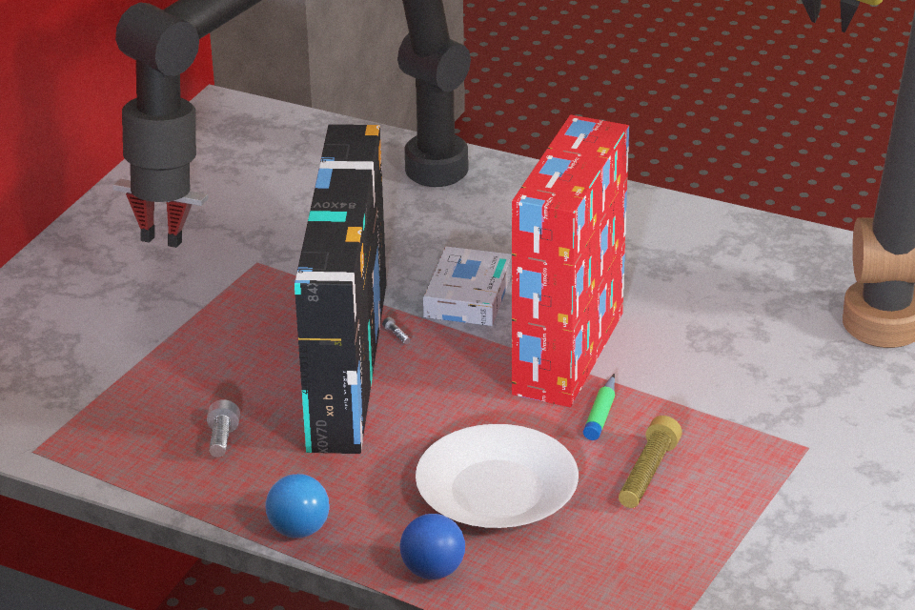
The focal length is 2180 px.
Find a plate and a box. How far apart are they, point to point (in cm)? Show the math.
Plate: pixel (497, 476), depth ~ 201.2 cm
Box: pixel (568, 259), depth ~ 200.4 cm
Difference across the image ~ 21.0 cm
Depth difference = 201.2 - 200.4 = 0.8 cm
Total distance = sqrt(difference across the image**2 + depth difference**2) = sqrt(21.0**2 + 0.8**2) = 21.0 cm
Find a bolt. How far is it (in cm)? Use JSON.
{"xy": [396, 330], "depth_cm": 219.5}
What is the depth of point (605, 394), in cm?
209.1
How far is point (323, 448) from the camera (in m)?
2.046
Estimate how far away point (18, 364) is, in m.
2.173
